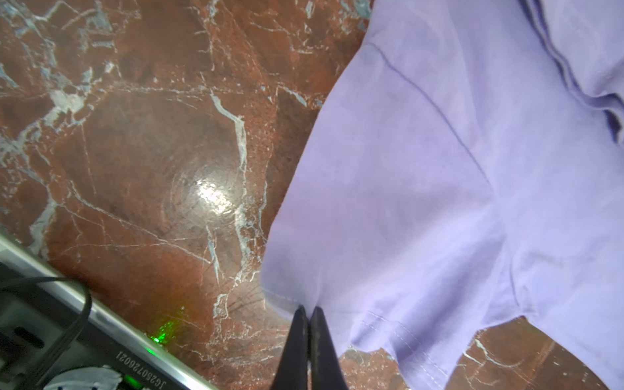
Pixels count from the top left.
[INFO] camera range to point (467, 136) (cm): 12.0
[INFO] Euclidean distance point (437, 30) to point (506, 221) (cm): 10.6
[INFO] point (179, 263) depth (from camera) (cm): 12.7
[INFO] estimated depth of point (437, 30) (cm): 11.0
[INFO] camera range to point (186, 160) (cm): 11.6
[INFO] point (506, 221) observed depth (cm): 13.3
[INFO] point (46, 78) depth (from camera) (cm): 10.3
